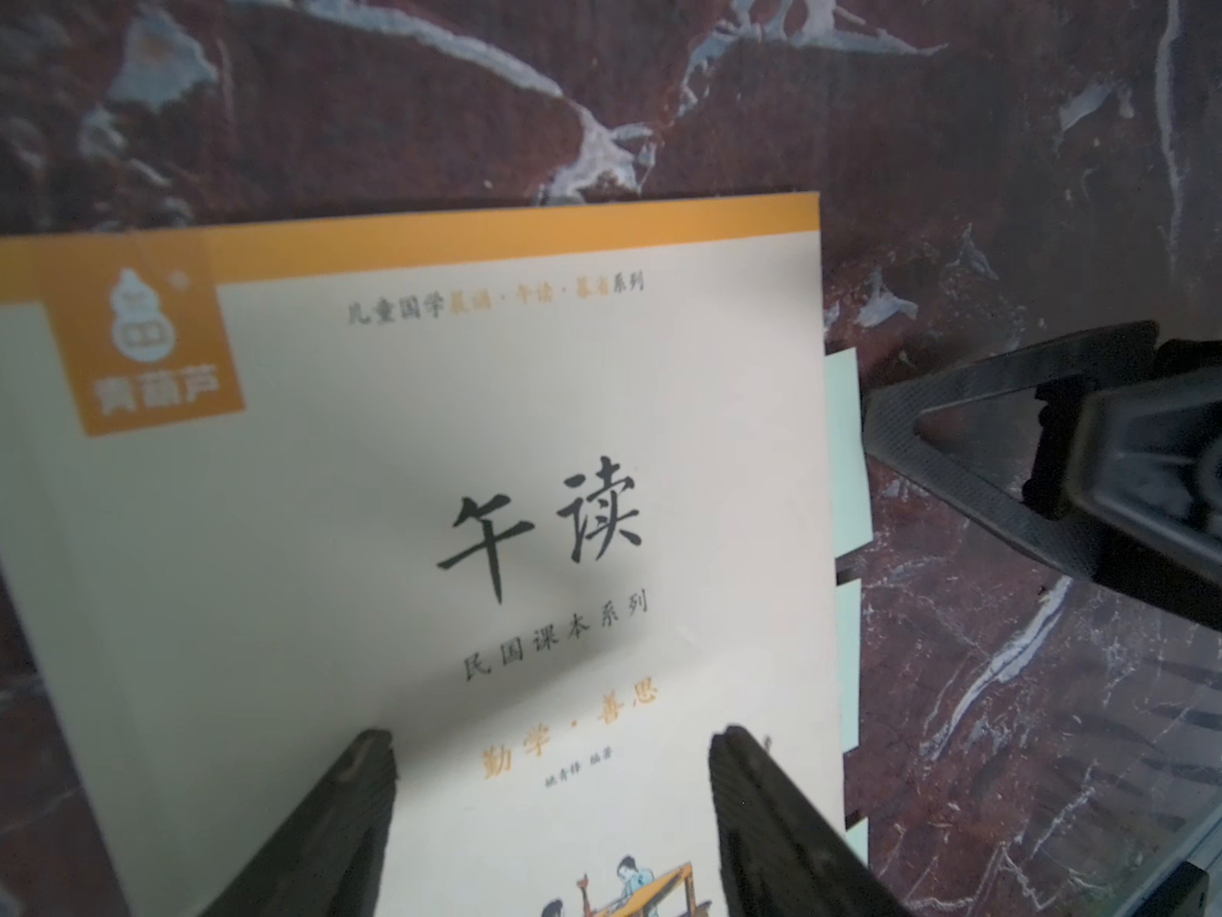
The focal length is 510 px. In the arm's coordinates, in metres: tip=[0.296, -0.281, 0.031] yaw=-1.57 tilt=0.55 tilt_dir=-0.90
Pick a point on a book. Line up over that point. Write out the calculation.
Book: at (412, 472)
Going straight down, the gripper lands at: (521, 703)
Gap right in the picture ≈ -0.020 m
Gap up in the picture ≈ 0.048 m
Picture right, in the arm's axes = (cos(yaw), sin(yaw)) = (cos(-1.57), sin(-1.57)) = (0.001, -1.000)
Picture up, in the arm's axes = (-sin(yaw), cos(yaw)) = (1.000, 0.001)
Move = gap right · picture right + gap up · picture up = -0.020 · (0.001, -1.000) + 0.048 · (1.000, 0.001) = (0.048, 0.020) m
Goal = tip + move = (0.296, -0.281) + (0.048, 0.020) = (0.344, -0.261) m
Distance to move = √(0.048² + 0.020²) = 0.052 m
Lined up already (within 0.02 m)? 0.052 ≥ 0.02, so no
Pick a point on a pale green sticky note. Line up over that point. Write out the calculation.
Pale green sticky note: at (845, 409)
Going straight down, the gripper lands at: (521, 703)
Gap right in the picture ≈ 0.096 m
Gap up in the picture ≈ 0.056 m
Picture right, in the arm's axes = (cos(yaw), sin(yaw)) = (cos(-1.57), sin(-1.57)) = (0.001, -1.000)
Picture up, in the arm's axes = (-sin(yaw), cos(yaw)) = (1.000, 0.001)
Move = gap right · picture right + gap up · picture up = 0.096 · (0.001, -1.000) + 0.056 · (1.000, 0.001) = (0.056, -0.096) m
Goal = tip + move = (0.296, -0.281) + (0.056, -0.096) = (0.352, -0.377) m
Distance to move = √(0.056² + (-0.096)²) = 0.111 m
Lined up already (within 0.02 m)? 0.111 ≥ 0.02, so no
